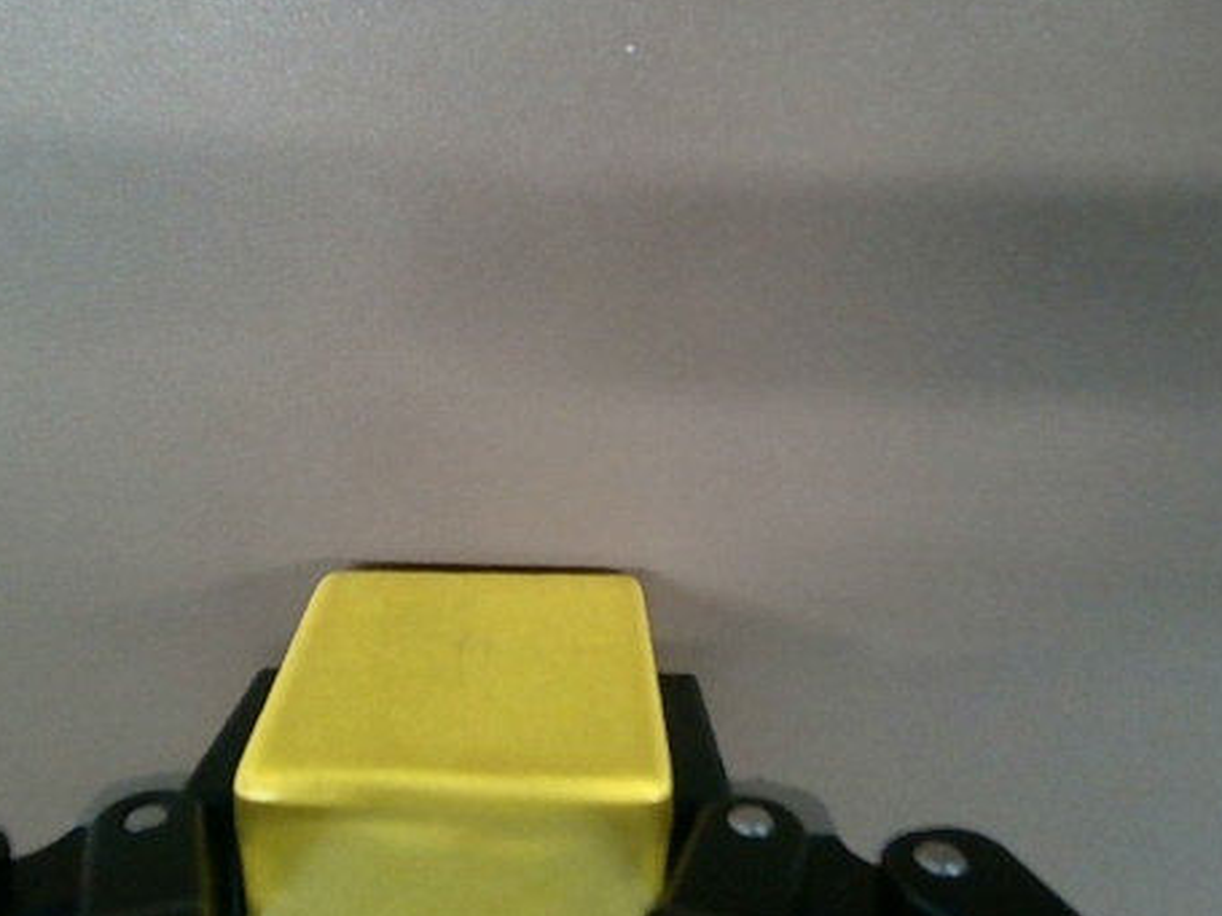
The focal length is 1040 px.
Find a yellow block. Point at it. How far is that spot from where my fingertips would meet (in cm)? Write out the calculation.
Where the fingertips would meet: pixel (483, 731), depth ~ 16.4 cm
Yellow block: pixel (452, 780), depth ~ 11.5 cm
Forward = object depth - fingertip depth = 11.5 - 16.4 = -4.9 cm
Right of the fingertips ~ 0.0 cm
Down from the fingertips ~ -1.2 cm
Total distance = sqrt(forward**2 + right**2 + down**2) = sqrt((-4.9)**2 + 0.0**2 + (-1.2)**2) = 5.0 cm
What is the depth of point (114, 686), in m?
0.170
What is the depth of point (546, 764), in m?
0.117
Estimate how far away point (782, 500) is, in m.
0.157
